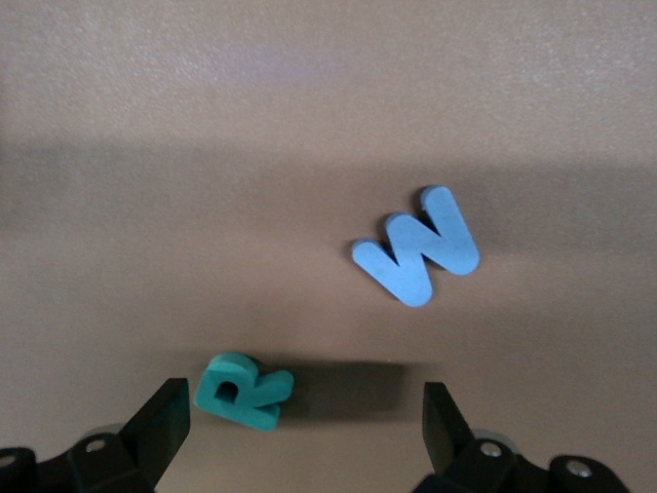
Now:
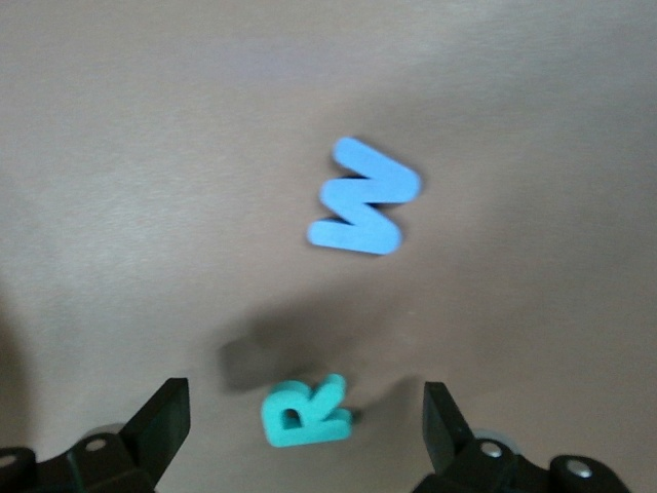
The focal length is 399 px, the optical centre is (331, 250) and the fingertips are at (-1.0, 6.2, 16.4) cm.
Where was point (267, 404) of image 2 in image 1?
[213, 366]
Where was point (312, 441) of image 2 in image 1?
[234, 419]
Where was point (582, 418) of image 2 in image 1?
out of view
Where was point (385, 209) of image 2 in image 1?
[431, 266]
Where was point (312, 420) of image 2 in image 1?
[246, 403]
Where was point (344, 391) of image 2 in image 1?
[290, 393]
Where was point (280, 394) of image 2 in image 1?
[230, 365]
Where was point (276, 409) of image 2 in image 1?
[219, 376]
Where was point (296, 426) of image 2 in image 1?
[227, 400]
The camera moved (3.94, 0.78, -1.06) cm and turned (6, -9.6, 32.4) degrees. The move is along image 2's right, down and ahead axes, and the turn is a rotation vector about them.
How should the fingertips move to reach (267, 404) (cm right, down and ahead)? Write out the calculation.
Same point in image 1: (213, 366)
Lens distortion: small
With the camera's turn undone = (213, 366) rotated by (-6, 9.6, -32.4) degrees = (369, 436)
Disparity in x = 369 - 267 = 102 px
Pixels from centre = 369 - 331 = 38 px
Depth = (focal length * move right - pixels from centre * move ahead) / disparity = (399 * 3.94 - 38 * (-1.06)) / 102 = (1572.06 - (-40.28)) / 102 = 1612.34 / 102 = 15.8 cm
Right of the camera = (x - centre x) * depth / focal length = (267 - 331) * 15.8 / 399 = -2.5 cm
Down from the camera = (y - centre y) * depth / focal length = (404 - 250) * 15.8 / 399 = 6.1 cm
Offset = (right, down, depth) - fingertips = (-2.5, 6.1, 15.8) - (-1.0, 6.2, 16.4) = (-1.5, -0.1, -0.6) cm
If I closed now, would that point be between the fingertips? yes
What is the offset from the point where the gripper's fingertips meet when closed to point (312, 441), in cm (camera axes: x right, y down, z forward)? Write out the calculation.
Same point in image 1: (234, 419)
Lens distortion: small
With the camera's turn undone = (234, 419) rotated by (-6, 9.6, -32.4) degrees = (418, 476)
Disparity in x = 418 - 312 = 106 px
Pixels from centre = 418 - 331 = 87 px
Depth = (focal length * move right - pixels from centre * move ahead) / disparity = (399 * 3.94 - 87 * (-1.06)) / 106 = (1572.06 - (-92.22)) / 106 = 1664.28 / 106 = 15.7 cm
Right of the camera = (x - centre x) * depth / focal length = (312 - 331) * 15.7 / 399 = -0.7 cm
Down from the camera = (y - centre y) * depth / focal length = (441 - 250) * 15.7 / 399 = 7.5 cm
Offset = (right, down, depth) - fingertips = (-0.7, 7.5, 15.7) - (-1.0, 6.2, 16.4) = (0.3, 1.3, -0.7) cm
If I closed now, would that point be between the fingertips? maybe
